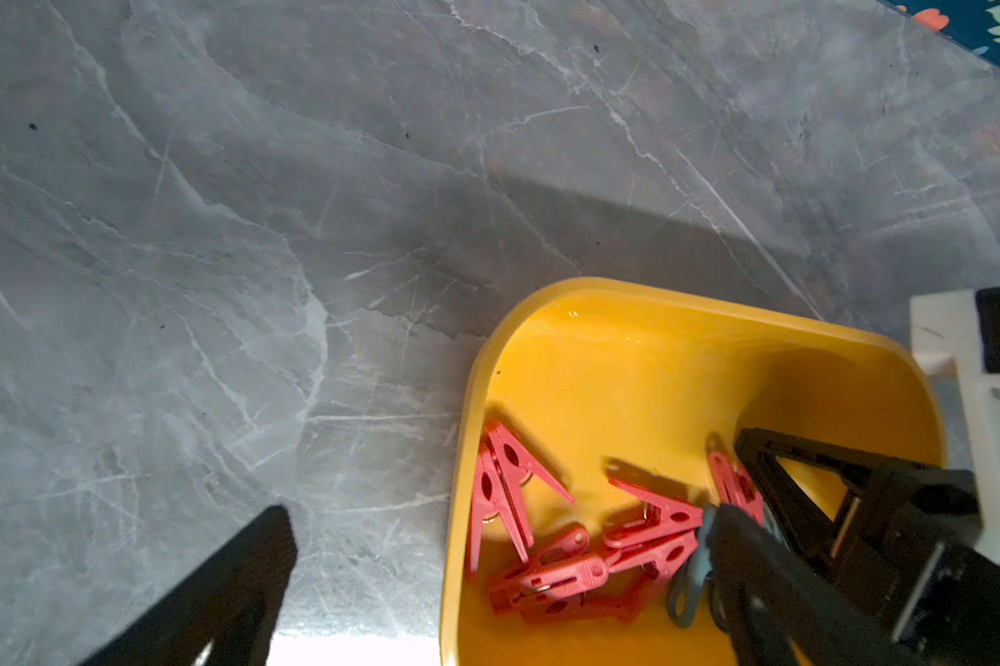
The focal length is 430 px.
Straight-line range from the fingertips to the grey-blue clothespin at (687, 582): 7.2 in.
